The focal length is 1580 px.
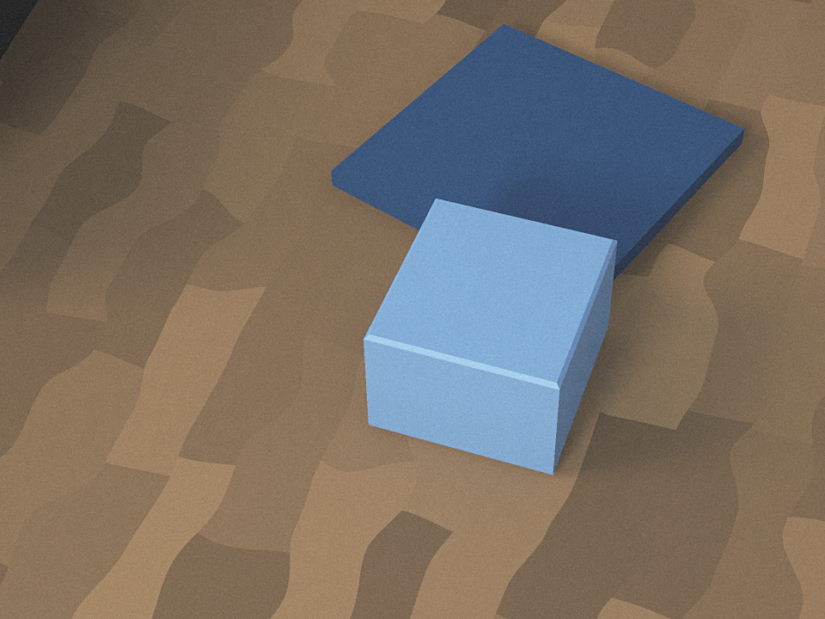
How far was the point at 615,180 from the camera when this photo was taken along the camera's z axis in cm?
46.8

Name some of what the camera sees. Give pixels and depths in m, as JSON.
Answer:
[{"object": "tile", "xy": [542, 146], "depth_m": 0.479}]

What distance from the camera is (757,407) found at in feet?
1.362

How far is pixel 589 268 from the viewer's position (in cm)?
40.2

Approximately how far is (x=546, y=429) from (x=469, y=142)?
0.124 m

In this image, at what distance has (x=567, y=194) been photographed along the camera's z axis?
46.4cm

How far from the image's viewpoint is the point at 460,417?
15.61 inches

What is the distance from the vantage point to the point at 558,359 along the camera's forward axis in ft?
1.250

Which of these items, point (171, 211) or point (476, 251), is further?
point (171, 211)

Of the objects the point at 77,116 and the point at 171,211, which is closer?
the point at 171,211

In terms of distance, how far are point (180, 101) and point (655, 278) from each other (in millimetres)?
165

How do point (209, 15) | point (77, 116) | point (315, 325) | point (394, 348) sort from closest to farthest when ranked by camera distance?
point (394, 348), point (315, 325), point (77, 116), point (209, 15)

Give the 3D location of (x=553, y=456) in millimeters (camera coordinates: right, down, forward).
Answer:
(35, 37, 395)

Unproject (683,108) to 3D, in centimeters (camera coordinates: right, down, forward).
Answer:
(8.4, -6.2, 49.0)

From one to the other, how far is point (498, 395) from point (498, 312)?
0.84 inches

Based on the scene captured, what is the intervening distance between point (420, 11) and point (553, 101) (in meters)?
0.070

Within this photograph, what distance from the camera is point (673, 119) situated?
48.6 cm

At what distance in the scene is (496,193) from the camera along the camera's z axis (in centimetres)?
46.5
